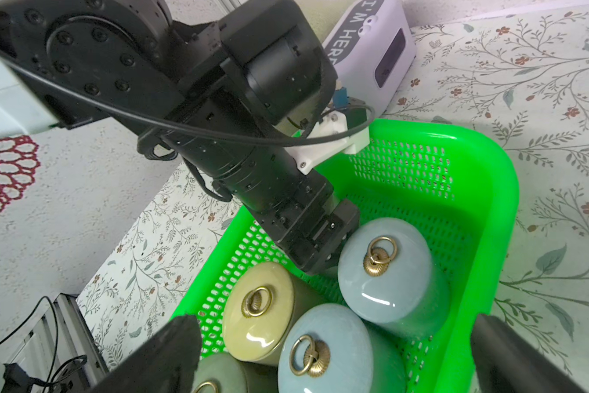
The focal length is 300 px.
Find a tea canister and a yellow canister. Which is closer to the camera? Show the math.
Tea canister: at (392, 284), depth ≈ 22.4 cm
Yellow canister: at (269, 299), depth ≈ 26.1 cm
Comparison: 22.4 < 26.1
Closer: tea canister
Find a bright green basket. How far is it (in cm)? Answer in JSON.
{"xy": [433, 176], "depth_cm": 32.0}
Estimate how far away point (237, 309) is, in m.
0.272
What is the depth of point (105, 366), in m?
0.452
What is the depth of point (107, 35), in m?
0.143
